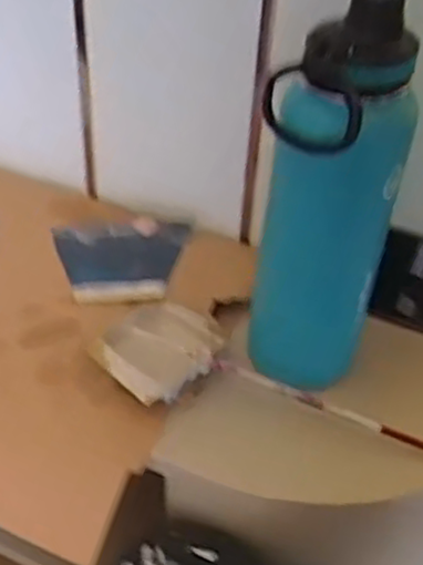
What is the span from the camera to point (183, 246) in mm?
774

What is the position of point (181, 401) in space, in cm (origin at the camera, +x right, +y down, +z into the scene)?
(-2.5, 9.8, 64.1)

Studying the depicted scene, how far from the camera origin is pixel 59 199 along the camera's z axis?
2.706 feet

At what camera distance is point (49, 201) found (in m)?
0.823

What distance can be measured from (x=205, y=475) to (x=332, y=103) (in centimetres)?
27.4

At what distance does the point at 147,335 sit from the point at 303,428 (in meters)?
0.148

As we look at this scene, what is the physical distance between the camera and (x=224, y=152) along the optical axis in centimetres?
82.9

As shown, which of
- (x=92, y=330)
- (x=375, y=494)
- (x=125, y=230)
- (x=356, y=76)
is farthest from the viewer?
(x=125, y=230)

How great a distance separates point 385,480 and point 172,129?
1.325 feet

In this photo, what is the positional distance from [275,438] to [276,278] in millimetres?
134

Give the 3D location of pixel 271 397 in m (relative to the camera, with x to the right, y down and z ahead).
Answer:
(0.048, 0.092, 0.632)

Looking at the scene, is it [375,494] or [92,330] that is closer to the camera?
[375,494]

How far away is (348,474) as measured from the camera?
596 mm

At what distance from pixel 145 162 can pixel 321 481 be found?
40.6 centimetres

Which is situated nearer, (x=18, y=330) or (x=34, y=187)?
(x=18, y=330)

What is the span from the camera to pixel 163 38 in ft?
2.307

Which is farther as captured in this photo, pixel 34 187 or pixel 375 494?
pixel 34 187

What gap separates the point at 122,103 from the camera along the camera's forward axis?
78.5cm

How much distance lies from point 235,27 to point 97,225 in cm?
22.7

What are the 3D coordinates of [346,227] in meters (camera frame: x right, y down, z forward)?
(0.098, -0.038, 0.613)

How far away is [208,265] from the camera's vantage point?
760 millimetres

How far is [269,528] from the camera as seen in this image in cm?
62.0

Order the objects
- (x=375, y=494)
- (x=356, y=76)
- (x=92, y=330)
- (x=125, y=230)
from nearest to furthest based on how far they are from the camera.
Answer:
(x=356, y=76)
(x=375, y=494)
(x=92, y=330)
(x=125, y=230)
